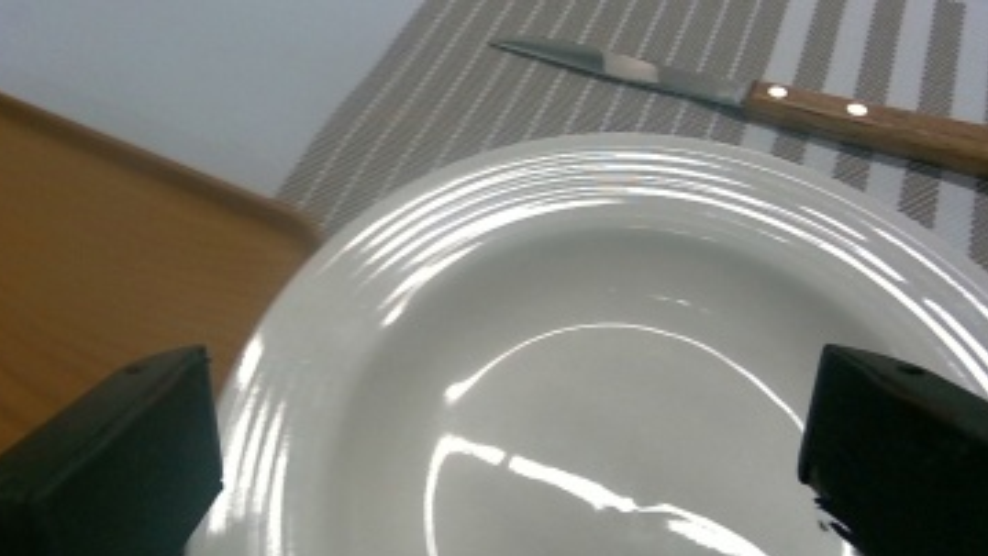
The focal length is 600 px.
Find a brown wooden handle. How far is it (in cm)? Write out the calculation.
Position in the image: (978, 150)
Edges: (888, 151), (896, 108)
Size in the image = √((896 − 888)² + (151 − 108)²) = 44 px
True size ≈ 1.5 cm
Depth = focal length × true size ÷ size in the image = 600 × 1.5 ÷ 44 = 20.5 cm
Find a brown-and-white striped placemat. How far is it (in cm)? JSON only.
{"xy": [452, 100], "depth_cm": 24.6}
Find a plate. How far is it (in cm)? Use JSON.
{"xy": [513, 405], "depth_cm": 17.2}
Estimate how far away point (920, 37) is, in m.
0.245
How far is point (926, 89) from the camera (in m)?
0.232
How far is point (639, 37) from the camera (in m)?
0.258
